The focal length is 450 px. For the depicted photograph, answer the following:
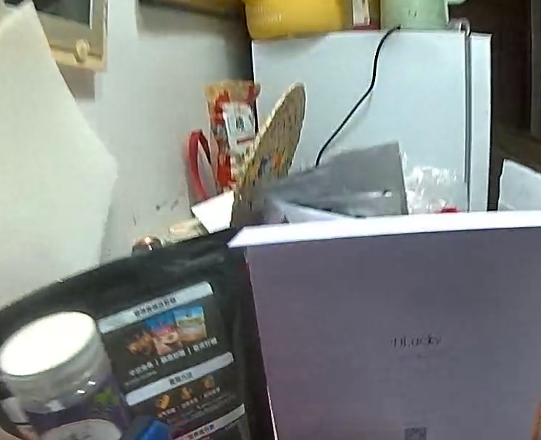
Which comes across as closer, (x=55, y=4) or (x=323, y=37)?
(x=55, y=4)

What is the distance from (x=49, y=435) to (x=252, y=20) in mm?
896

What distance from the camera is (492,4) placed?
3.13 m

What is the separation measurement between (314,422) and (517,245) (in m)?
0.20

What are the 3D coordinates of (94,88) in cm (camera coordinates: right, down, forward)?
(-22.9, -17.2, 53.3)

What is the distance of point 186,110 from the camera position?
81.1 centimetres

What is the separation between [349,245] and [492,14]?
149.29 inches

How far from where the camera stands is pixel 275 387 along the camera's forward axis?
316 millimetres

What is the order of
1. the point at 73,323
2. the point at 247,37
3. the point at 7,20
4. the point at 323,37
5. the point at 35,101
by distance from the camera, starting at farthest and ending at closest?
1. the point at 247,37
2. the point at 323,37
3. the point at 35,101
4. the point at 7,20
5. the point at 73,323

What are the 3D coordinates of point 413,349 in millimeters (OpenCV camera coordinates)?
(101, 91, 299)

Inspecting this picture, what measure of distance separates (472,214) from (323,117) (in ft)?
2.40

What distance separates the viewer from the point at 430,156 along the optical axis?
3.048 ft

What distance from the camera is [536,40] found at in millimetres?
3062

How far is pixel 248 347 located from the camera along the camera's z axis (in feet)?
1.09

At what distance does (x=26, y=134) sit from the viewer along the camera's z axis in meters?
0.38

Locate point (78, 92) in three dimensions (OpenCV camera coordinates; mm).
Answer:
(-236, -158, 500)

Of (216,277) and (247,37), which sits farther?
(247,37)

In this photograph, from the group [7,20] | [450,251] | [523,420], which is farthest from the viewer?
[7,20]

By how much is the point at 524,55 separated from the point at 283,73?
3.23 meters

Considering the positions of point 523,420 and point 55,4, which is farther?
point 55,4

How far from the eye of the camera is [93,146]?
1.587 ft

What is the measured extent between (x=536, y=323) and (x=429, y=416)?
0.369 feet

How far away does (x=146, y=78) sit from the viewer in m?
0.66
